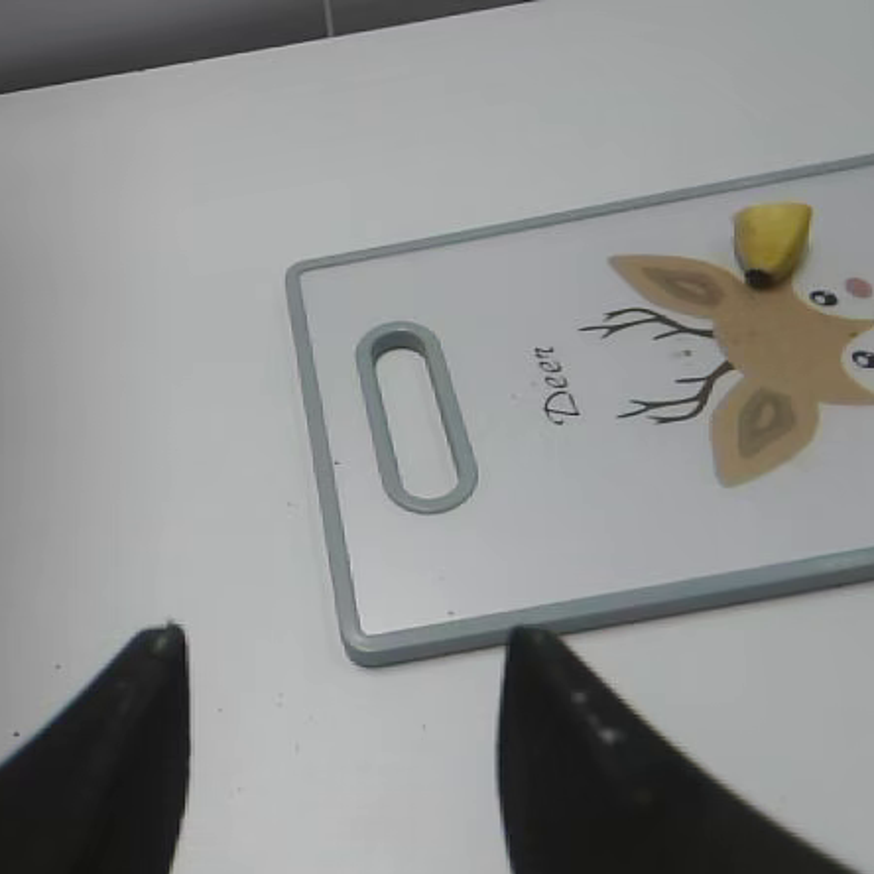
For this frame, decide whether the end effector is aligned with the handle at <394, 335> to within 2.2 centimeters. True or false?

False.

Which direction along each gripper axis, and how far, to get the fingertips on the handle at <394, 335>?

3.0 centimeters right, 4.2 centimeters down, 34.5 centimeters forward.

